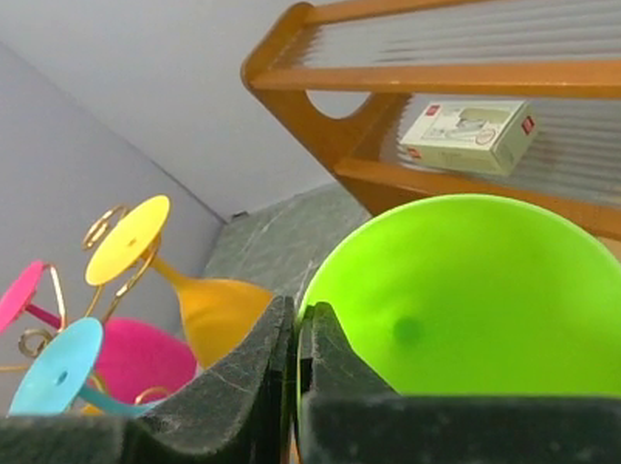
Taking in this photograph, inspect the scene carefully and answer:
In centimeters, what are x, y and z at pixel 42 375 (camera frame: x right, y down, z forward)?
(-15.7, 8.4, 35.8)

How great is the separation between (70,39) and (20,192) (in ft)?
0.779

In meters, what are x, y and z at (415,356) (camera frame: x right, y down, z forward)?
(0.028, 0.033, 0.161)

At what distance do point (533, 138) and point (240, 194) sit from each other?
2.258 ft

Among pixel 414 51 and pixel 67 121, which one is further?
pixel 67 121

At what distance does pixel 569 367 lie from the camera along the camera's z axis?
143 millimetres

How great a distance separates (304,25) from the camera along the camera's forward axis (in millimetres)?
612

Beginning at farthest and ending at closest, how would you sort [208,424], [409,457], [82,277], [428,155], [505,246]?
[82,277]
[428,155]
[505,246]
[208,424]
[409,457]

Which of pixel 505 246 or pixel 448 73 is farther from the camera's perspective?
pixel 448 73

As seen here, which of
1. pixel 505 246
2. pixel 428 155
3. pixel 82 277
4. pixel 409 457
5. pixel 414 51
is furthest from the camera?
pixel 82 277

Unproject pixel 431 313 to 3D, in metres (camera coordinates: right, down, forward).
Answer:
(0.032, 0.022, 0.161)

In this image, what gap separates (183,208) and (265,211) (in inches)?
6.35

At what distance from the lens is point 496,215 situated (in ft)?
0.476

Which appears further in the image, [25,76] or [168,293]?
[168,293]

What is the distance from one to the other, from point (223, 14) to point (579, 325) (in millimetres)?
740

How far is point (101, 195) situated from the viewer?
3.306 ft

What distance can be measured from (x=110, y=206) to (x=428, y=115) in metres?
0.638

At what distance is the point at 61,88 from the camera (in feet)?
3.260

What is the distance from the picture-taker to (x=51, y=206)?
3.088 feet

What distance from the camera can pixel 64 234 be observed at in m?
0.946

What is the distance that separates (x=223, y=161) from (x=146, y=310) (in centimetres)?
28.1

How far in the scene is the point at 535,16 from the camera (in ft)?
1.181

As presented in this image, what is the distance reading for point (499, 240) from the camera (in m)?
0.148
